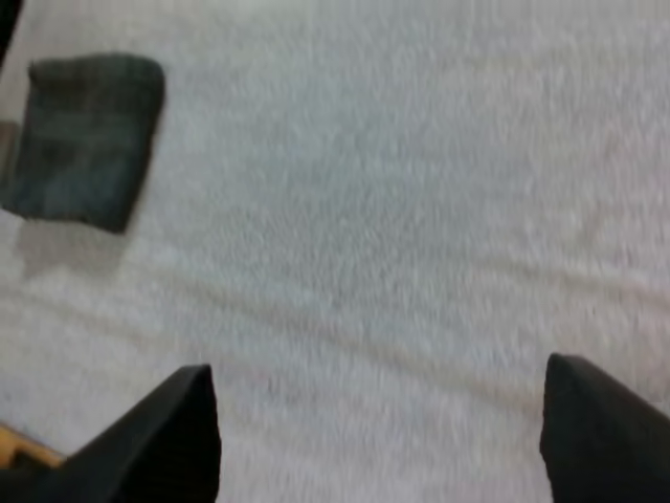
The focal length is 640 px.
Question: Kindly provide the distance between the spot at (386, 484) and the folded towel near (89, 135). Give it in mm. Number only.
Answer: 380

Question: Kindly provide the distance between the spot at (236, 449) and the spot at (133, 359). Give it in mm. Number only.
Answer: 114

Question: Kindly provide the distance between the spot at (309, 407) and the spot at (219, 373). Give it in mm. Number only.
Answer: 79

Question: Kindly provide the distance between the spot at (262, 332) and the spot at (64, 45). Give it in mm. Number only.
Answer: 401

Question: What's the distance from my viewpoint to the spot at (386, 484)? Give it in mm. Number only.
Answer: 386

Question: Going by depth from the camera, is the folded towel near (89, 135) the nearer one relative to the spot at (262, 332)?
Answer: no

